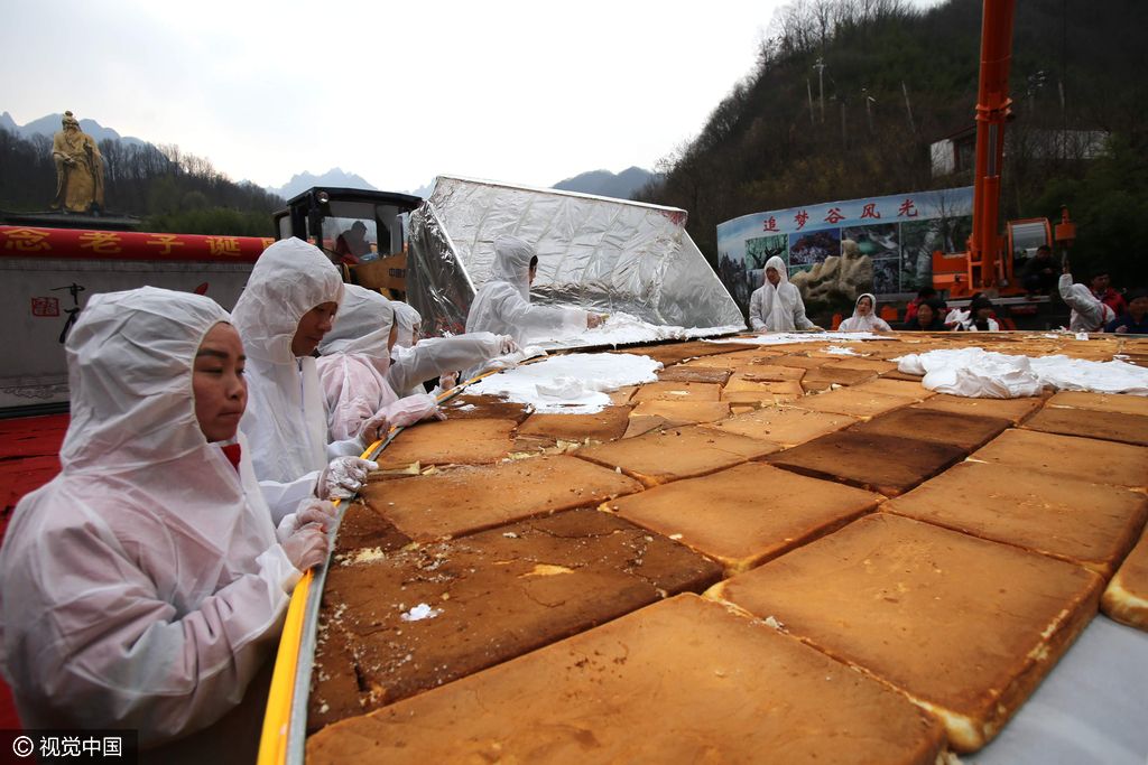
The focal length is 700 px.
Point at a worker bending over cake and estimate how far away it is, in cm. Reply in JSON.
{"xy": [293, 379], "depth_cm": 261.5}
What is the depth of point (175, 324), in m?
1.716
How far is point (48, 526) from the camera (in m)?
1.488
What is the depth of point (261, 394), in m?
2.491
